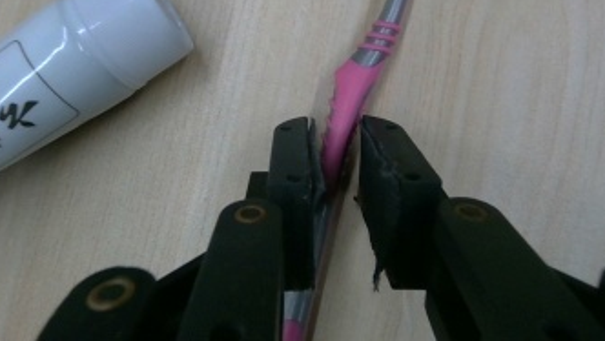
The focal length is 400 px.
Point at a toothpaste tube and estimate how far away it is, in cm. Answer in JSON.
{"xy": [28, 86], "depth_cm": 9.0}
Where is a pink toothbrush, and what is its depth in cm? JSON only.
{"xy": [352, 99], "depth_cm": 9.4}
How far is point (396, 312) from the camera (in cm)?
10.9
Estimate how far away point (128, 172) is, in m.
0.116
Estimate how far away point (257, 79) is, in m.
0.117
